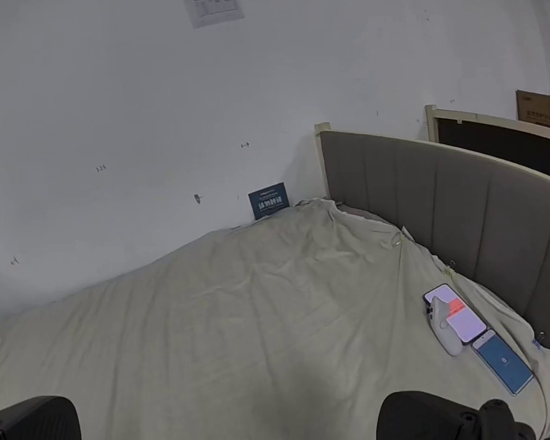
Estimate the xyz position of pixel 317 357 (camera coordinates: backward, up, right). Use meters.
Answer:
(-0.507, -0.277, 0.095)

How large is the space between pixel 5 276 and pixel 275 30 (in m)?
1.754

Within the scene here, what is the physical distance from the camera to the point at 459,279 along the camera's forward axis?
562 millimetres

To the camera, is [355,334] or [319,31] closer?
[355,334]

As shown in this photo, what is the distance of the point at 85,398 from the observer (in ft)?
1.487

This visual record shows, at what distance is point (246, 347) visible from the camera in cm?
56.7

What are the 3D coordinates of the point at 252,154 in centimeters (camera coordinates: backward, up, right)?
(-119.3, 29.3, -9.2)

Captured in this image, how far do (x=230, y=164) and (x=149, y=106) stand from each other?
1.397 ft

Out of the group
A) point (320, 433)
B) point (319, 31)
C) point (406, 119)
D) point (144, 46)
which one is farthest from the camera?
point (406, 119)

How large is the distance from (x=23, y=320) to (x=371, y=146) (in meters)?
1.650

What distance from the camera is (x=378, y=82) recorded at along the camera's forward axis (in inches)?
50.92

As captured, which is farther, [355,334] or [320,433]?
[355,334]

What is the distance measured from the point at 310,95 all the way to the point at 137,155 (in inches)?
31.95

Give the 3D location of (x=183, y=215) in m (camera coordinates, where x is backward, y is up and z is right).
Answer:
(-1.160, 0.027, -0.402)

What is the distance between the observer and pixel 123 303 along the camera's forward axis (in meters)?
0.828

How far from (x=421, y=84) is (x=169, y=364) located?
6.030 feet

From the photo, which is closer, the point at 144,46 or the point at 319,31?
the point at 144,46

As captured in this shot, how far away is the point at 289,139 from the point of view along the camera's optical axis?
1.231m

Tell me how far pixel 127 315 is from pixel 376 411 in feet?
2.529

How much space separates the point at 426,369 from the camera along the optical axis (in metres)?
0.419

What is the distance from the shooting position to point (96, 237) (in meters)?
1.033

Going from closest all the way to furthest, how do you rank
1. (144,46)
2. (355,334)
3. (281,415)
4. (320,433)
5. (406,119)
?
(320,433) → (281,415) → (355,334) → (144,46) → (406,119)

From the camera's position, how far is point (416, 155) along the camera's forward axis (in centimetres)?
66.9
